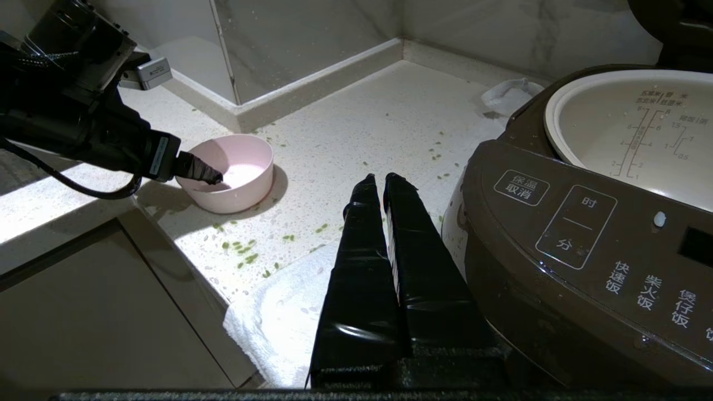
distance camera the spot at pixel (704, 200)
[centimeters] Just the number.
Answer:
34
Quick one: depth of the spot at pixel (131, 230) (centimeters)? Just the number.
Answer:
54
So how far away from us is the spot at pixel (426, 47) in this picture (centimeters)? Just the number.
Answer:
75
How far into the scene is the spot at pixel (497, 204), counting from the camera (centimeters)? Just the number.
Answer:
17
